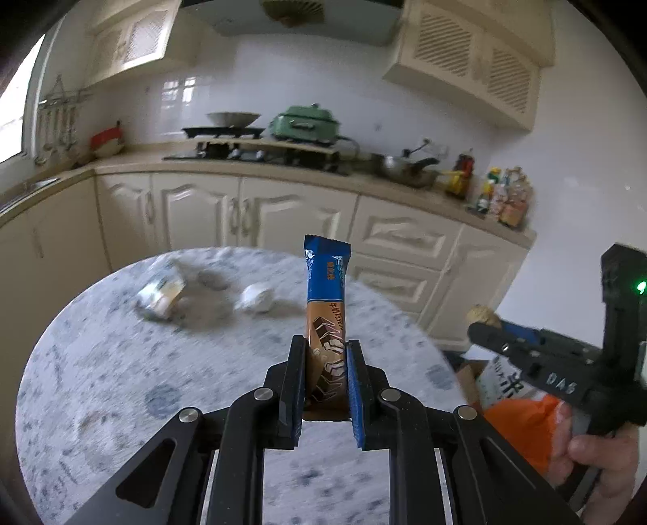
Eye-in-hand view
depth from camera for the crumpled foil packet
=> 28.8 cm
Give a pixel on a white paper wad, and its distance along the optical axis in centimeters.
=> <254, 297>, 31.9 cm
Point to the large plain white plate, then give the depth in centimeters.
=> The camera can't see the large plain white plate from here.
